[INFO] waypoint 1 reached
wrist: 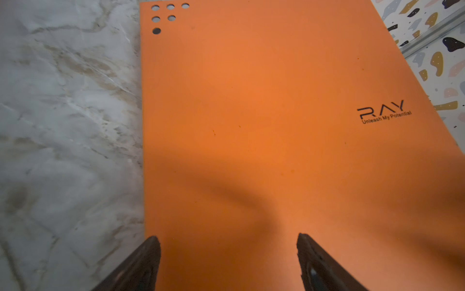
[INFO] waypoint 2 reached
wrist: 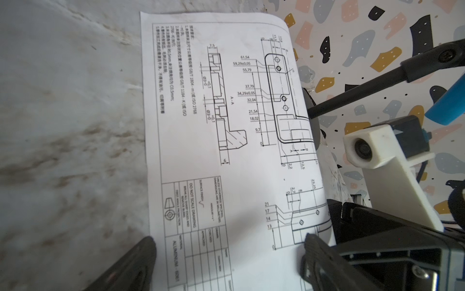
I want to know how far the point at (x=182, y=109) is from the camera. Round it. 11cm
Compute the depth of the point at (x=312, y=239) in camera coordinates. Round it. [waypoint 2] 9cm
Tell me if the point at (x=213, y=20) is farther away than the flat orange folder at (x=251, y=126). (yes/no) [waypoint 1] Yes
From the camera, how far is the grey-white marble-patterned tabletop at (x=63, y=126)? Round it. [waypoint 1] 12cm
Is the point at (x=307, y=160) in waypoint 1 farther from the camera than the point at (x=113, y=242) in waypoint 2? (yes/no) Yes
